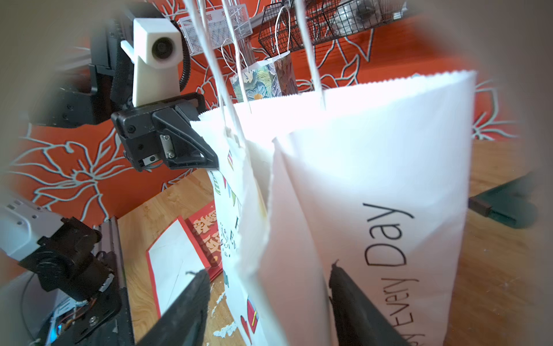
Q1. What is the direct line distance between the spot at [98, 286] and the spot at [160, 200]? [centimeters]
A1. That's roughly 28.6cm.

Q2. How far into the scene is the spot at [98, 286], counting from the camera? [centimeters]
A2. 39.1cm from the camera.

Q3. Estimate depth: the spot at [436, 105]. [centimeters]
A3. That's 7.0cm.

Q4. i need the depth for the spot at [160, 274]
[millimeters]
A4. The camera is 378mm from the spot at [160, 274].

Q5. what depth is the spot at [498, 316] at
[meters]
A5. Looks like 0.206m.

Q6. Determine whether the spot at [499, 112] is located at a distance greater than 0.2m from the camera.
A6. Yes.

